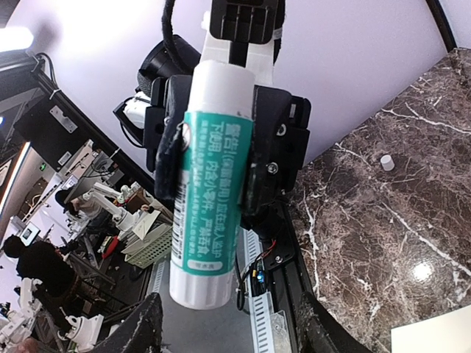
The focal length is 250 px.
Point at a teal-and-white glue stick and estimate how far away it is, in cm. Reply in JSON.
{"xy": [218, 124], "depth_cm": 7.2}
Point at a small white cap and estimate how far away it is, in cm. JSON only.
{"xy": [386, 159], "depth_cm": 42.5}
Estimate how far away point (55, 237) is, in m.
2.795
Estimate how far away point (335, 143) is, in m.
0.619
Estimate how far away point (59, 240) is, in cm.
281.7
